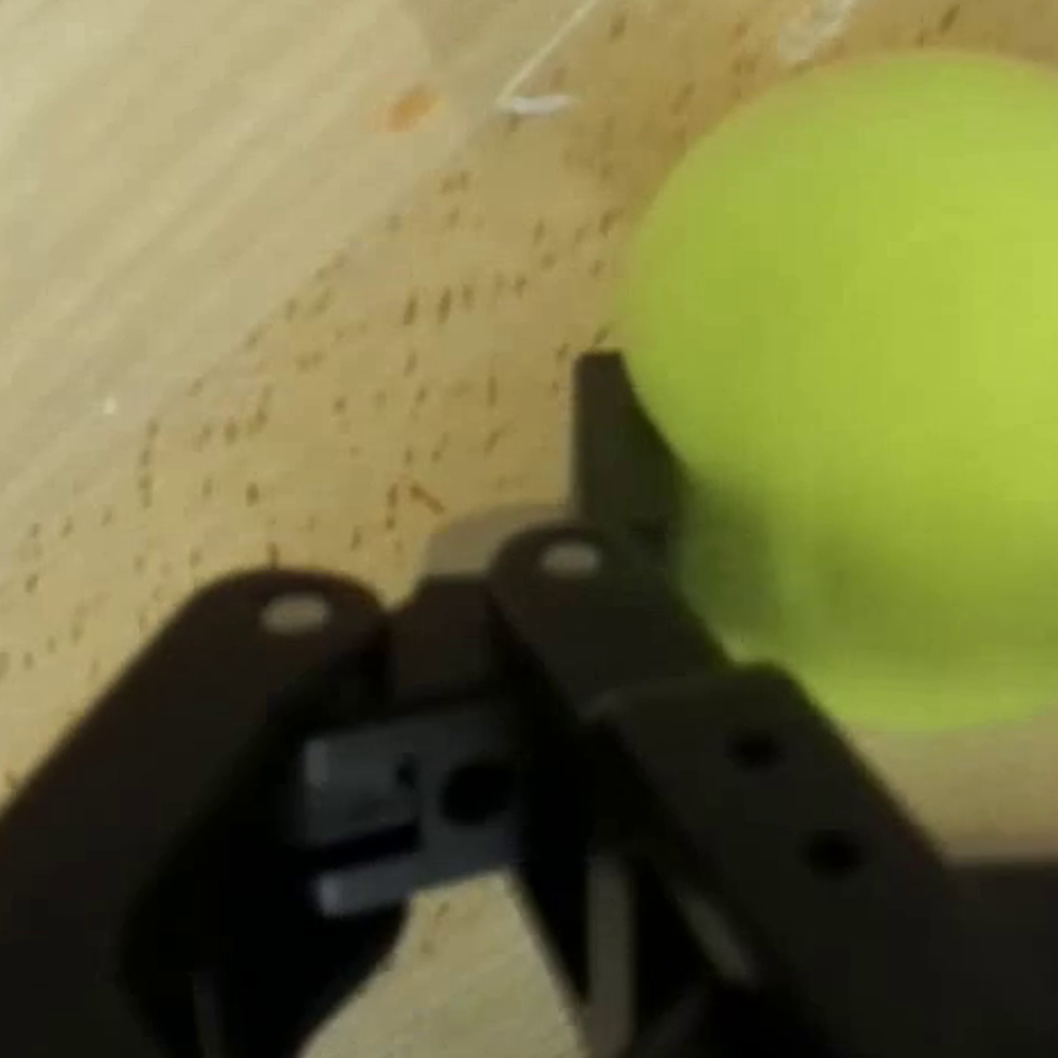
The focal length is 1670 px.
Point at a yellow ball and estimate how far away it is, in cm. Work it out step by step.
Position in the image: (936, 295)
Edges: (870, 57), (1027, 711)
Span in the image = √((1027 − 870)² + (711 − 57)²) = 673 px
Real span ≈ 6.2 cm
Depth = focal length × real span ÷ span in the image = 1670 × 6.2 ÷ 673 = 15.4 cm
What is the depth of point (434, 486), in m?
0.203
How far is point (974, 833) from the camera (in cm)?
23.4
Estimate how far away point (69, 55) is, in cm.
17.5
